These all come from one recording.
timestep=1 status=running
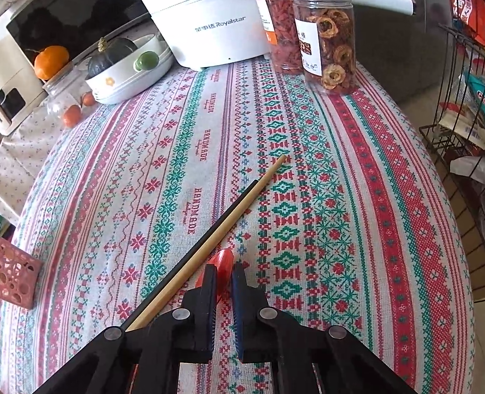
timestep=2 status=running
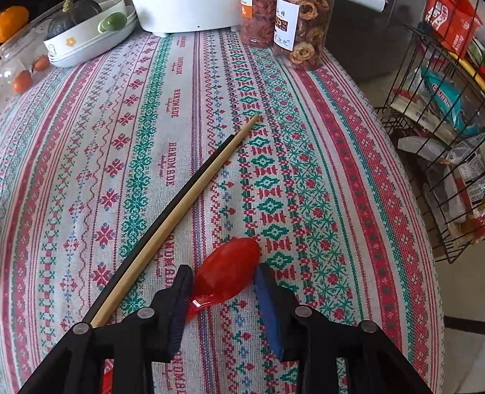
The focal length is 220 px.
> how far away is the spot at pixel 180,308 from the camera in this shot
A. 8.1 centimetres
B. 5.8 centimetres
A. 8.1 centimetres
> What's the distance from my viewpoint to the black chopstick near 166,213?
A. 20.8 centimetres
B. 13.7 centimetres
B. 13.7 centimetres
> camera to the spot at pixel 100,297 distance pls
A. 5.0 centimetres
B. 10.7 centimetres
B. 10.7 centimetres
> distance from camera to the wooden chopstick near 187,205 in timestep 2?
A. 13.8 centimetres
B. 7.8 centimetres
A. 13.8 centimetres
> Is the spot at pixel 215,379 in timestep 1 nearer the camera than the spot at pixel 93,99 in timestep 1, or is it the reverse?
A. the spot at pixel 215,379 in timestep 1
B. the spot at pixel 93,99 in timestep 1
A. the spot at pixel 215,379 in timestep 1
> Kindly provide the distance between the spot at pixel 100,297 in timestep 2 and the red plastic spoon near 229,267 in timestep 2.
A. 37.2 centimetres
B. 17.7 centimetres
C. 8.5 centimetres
C. 8.5 centimetres
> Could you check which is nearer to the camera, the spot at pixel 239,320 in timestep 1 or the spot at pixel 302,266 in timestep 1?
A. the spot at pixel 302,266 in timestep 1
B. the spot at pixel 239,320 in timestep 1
B. the spot at pixel 239,320 in timestep 1
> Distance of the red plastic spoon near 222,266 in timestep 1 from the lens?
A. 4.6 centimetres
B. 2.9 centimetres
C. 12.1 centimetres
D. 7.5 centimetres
C. 12.1 centimetres
